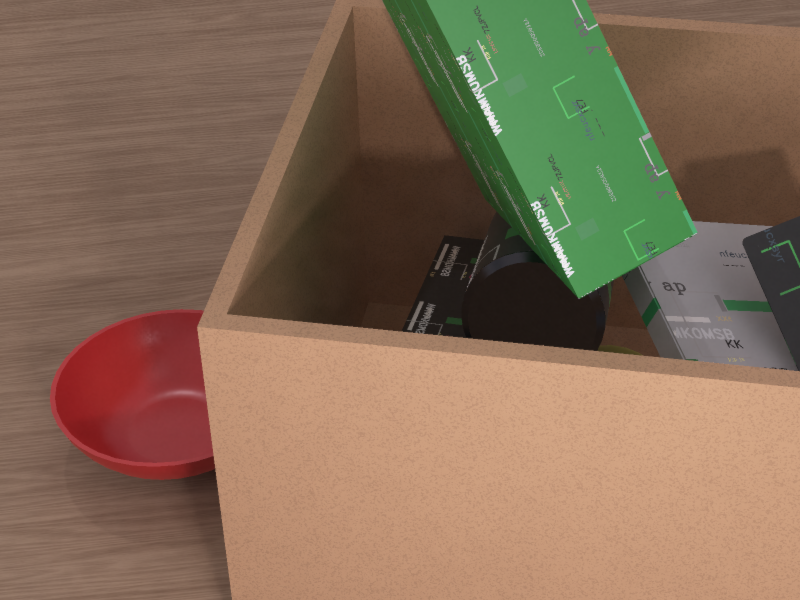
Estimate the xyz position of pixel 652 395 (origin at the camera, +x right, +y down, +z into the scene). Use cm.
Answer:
(11.1, 4.2, 82.5)

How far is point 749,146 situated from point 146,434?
39.0 centimetres

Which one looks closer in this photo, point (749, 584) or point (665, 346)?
point (749, 584)

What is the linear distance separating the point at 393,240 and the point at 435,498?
308mm

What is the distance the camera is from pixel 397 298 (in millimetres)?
1198

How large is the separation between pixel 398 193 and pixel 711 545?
1.166 ft

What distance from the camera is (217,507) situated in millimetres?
1070

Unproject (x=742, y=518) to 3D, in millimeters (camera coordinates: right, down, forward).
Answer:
(157, 100, 861)

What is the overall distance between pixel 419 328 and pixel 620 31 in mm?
199

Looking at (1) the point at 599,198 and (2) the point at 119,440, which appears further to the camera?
(2) the point at 119,440

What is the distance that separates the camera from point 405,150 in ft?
3.690

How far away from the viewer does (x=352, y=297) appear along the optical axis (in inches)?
45.29

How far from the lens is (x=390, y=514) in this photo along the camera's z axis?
90.4 cm

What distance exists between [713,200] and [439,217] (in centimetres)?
16.7

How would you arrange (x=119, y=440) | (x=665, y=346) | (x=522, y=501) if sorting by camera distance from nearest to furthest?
(x=522, y=501)
(x=665, y=346)
(x=119, y=440)

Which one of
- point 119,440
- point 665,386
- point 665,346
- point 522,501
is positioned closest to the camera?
point 665,386

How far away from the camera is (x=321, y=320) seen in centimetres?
106.6

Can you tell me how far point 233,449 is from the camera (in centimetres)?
89.6

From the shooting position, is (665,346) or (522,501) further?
(665,346)

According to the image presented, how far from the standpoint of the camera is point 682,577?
89.3cm

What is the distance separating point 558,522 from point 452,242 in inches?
11.31

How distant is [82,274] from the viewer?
48.88 inches

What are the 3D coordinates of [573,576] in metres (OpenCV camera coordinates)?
(0.084, 0.133, 0.907)
